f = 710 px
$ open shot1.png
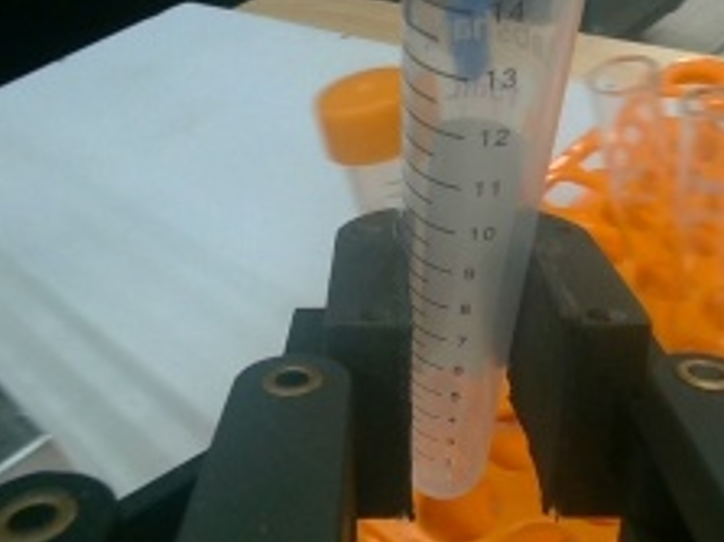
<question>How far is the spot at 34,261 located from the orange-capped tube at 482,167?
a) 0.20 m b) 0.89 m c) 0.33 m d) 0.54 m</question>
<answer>c</answer>
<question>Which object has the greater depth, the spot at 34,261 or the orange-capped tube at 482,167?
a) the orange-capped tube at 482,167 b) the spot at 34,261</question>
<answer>b</answer>
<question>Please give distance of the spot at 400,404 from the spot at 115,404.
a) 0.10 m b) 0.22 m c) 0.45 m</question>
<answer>b</answer>
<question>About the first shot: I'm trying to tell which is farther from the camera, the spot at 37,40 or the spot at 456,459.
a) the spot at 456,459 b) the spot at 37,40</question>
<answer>b</answer>
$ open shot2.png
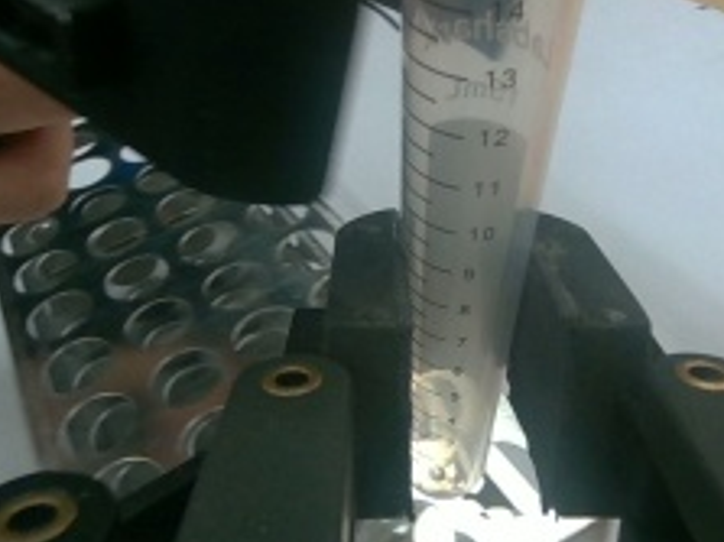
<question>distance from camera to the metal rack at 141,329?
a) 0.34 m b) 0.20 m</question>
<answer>b</answer>
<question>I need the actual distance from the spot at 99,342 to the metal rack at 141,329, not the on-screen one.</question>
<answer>0.01 m.</answer>
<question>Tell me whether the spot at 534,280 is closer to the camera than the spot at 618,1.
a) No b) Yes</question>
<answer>b</answer>
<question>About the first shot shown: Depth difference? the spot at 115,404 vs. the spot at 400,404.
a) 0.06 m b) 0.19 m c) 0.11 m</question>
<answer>b</answer>
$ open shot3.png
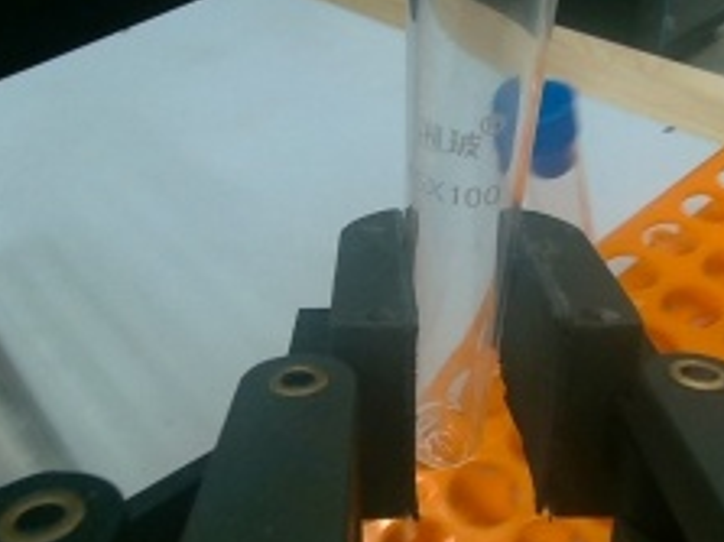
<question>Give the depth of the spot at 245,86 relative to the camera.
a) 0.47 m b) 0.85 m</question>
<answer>a</answer>
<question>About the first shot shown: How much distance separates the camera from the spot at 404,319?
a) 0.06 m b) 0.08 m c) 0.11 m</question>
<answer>b</answer>
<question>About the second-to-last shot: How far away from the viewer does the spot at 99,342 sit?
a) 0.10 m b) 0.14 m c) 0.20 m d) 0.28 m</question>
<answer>c</answer>
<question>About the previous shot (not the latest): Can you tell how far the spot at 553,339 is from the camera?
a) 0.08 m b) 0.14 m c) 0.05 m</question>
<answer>a</answer>
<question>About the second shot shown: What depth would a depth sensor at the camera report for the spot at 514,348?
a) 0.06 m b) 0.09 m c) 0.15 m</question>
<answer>b</answer>
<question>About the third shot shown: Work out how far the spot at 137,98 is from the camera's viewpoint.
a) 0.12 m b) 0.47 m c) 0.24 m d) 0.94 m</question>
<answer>b</answer>
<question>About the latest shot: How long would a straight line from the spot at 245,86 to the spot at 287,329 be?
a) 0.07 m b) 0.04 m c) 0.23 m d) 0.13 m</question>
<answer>c</answer>
